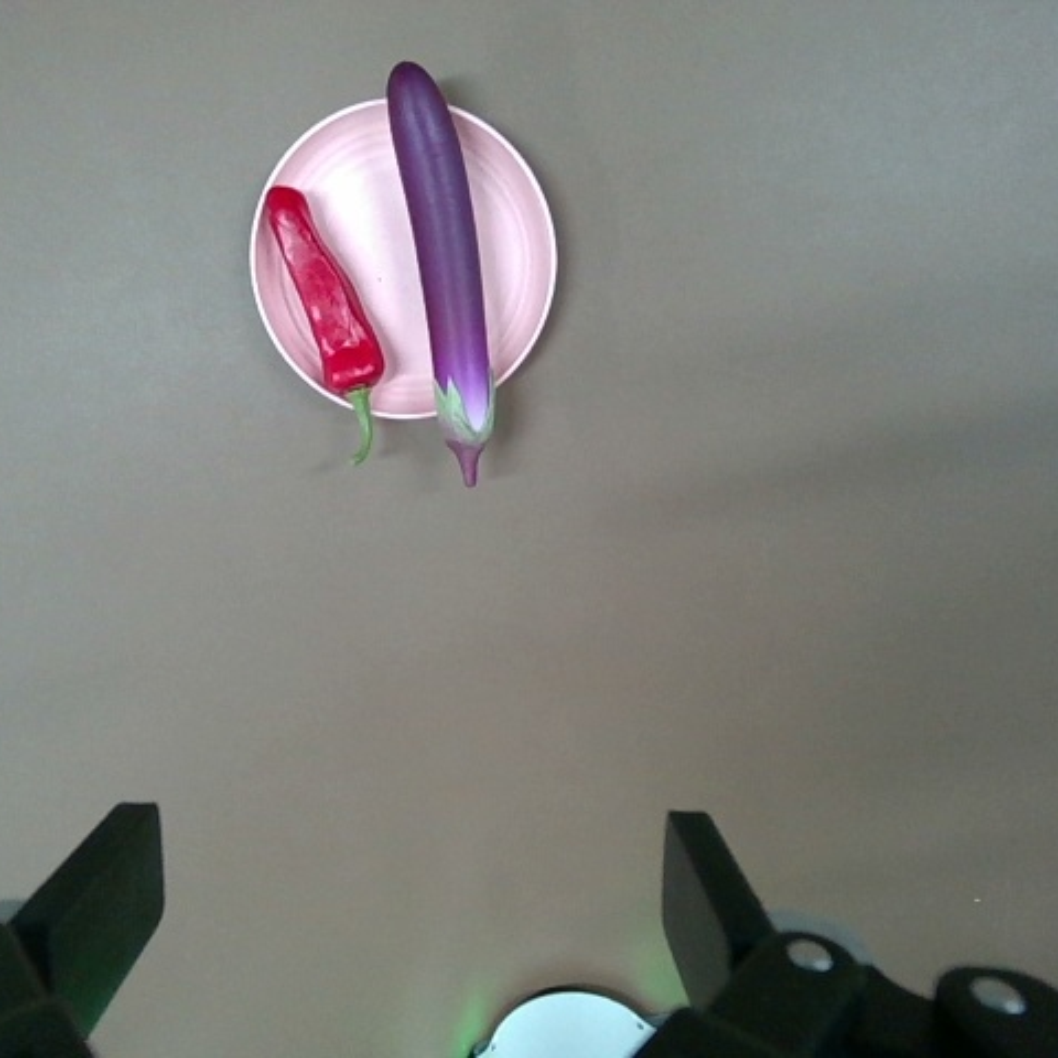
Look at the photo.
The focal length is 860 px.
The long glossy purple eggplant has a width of 1.4 inches.
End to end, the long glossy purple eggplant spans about 9.1 inches.
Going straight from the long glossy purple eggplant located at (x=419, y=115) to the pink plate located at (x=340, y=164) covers 3.3 inches.
